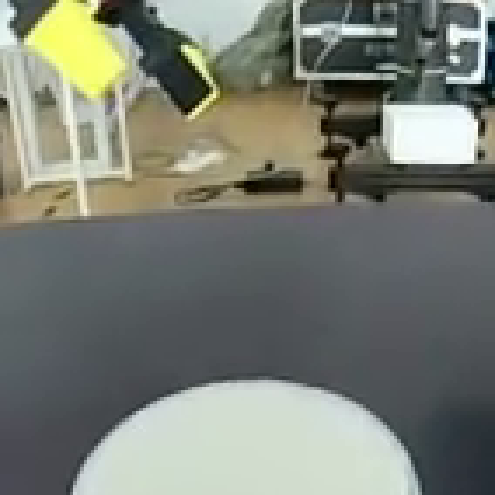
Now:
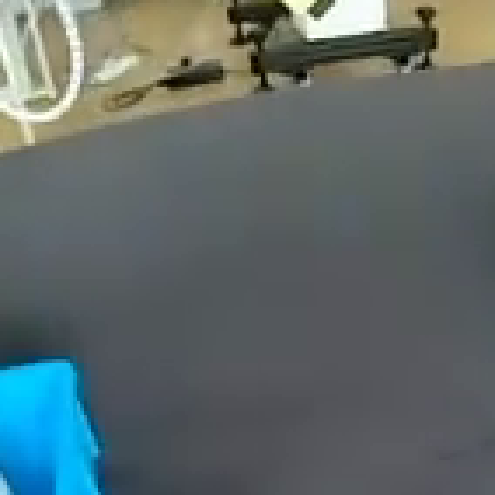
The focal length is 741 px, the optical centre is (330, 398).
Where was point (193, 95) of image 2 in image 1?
[261, 200]
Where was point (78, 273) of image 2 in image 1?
out of view
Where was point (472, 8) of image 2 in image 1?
out of view
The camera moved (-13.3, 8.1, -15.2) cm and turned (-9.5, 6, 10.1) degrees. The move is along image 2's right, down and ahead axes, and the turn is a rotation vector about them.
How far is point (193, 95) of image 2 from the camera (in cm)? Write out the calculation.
Match in image 1: (261, 200)
Lens distortion: too large to triangulate
Depth ≈ 253.7 cm
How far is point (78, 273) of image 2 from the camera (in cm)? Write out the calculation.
Match in image 1: out of view, so can't triangulate
Depth ≈ 53.6 cm
